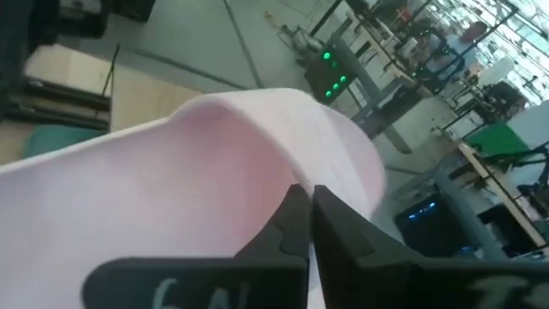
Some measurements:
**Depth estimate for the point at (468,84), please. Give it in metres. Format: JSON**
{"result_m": 3.882}

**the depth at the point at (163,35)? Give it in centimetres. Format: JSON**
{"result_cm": 231.1}

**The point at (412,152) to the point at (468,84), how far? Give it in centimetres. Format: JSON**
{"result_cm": 117.6}

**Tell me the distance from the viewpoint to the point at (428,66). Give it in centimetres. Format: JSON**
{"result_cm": 328.9}

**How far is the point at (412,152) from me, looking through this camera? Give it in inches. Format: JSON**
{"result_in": 164.5}

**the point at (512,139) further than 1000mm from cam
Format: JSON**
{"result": true}

